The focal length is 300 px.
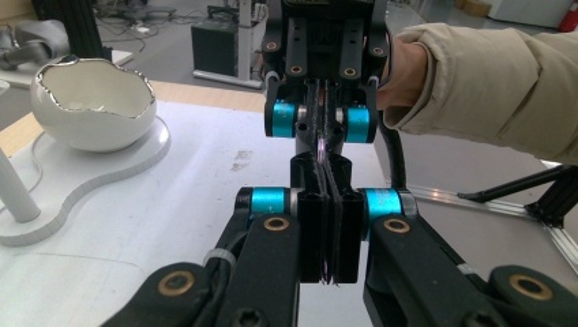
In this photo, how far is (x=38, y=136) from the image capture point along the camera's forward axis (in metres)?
0.394

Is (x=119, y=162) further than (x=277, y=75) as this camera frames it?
Yes

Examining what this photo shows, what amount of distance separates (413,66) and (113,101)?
15.57 inches

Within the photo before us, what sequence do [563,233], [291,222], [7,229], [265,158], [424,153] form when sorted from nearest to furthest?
1. [291,222]
2. [7,229]
3. [265,158]
4. [563,233]
5. [424,153]

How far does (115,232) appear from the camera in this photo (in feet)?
1.022

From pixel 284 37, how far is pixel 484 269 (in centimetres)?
141.5

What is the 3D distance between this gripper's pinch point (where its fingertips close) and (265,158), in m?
0.328

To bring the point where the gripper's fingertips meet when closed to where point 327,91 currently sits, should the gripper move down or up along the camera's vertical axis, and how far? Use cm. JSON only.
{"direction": "up", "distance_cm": 4.7}

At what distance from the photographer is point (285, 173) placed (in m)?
0.418

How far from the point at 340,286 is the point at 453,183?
5.047ft

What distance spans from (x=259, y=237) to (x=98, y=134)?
1.163 ft

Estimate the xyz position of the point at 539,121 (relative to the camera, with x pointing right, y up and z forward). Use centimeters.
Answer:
(23.2, 3.9, 27.2)

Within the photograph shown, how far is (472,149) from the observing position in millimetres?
1892

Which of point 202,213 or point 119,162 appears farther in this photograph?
point 119,162

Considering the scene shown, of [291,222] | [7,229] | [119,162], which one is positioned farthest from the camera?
[119,162]

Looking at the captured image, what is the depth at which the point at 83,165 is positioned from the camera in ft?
1.199

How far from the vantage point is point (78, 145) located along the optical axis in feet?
1.148

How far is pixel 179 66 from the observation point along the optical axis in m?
2.228

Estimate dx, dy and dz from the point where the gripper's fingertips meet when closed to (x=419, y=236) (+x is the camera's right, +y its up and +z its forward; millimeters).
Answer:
(20, -9, -46)

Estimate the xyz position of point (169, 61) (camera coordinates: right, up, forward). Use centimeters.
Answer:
(-91.9, 78.2, 226.7)

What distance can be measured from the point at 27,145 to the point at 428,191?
1.563 m

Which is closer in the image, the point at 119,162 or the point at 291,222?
the point at 291,222

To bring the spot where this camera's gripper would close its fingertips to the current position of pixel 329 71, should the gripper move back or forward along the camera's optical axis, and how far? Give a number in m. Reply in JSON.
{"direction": "forward", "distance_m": 0.060}

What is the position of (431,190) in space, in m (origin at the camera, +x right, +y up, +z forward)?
(0.737, -0.137, 1.527)

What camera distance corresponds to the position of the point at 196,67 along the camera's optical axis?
2124mm

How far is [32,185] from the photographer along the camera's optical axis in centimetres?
33.3

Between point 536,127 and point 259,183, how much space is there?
0.304 metres
